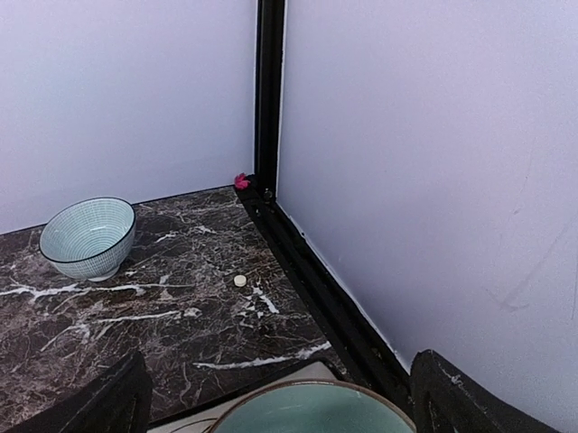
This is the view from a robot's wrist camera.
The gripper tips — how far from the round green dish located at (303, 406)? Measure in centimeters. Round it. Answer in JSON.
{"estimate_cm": 8}
